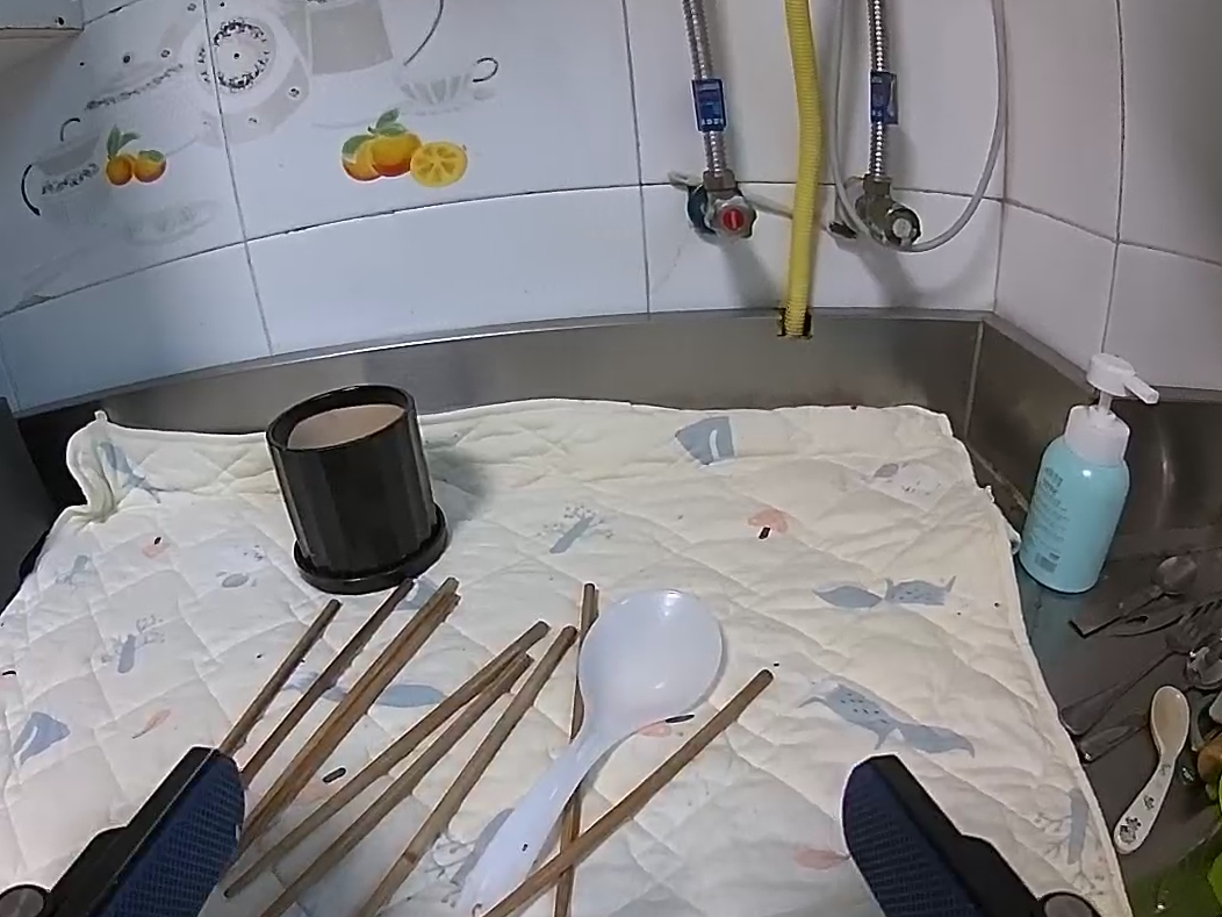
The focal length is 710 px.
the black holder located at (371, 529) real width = 9.8 centimetres
